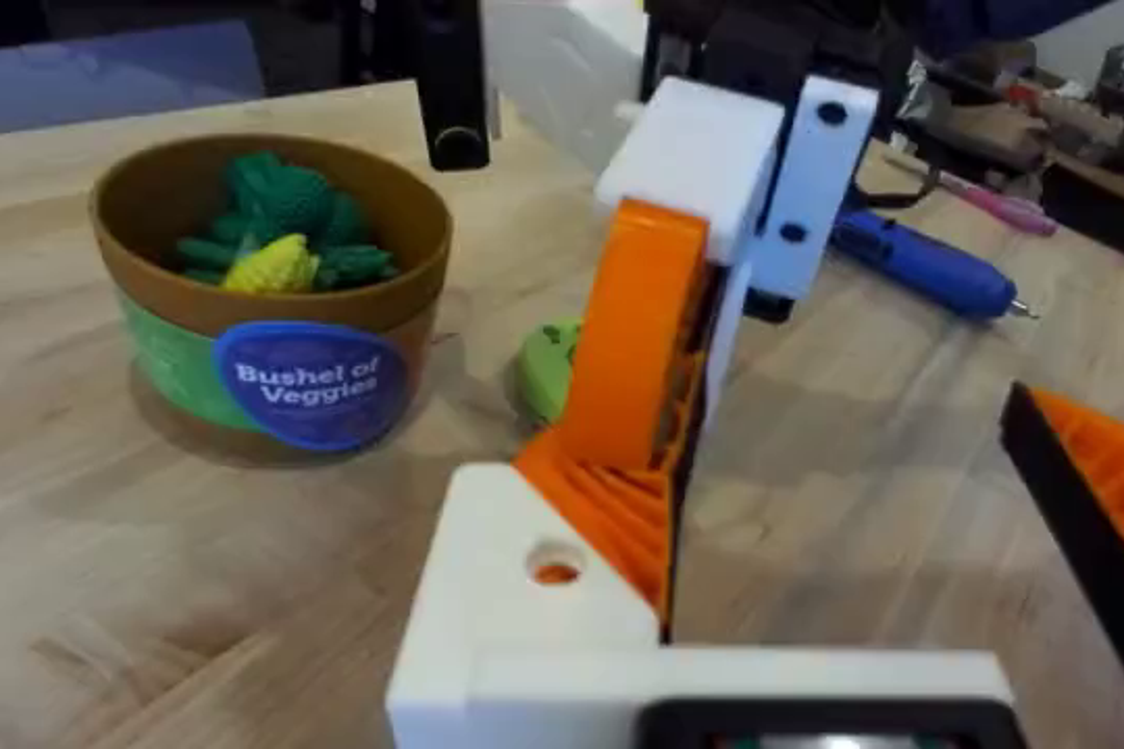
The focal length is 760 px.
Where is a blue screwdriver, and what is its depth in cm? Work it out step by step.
Pixel: (931, 267)
Edge pixels: (914, 290), (939, 240)
Span in the image = √((939 − 914)² + (290 − 240)²) = 56 px
True span ≈ 4.5 cm
Depth = focal length × true span / span in the image = 760 × 4.5 / 56 = 61.1 cm
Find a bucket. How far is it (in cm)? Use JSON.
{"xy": [267, 313], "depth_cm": 27.1}
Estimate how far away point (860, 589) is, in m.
0.37
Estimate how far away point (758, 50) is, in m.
0.17
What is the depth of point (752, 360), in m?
0.50
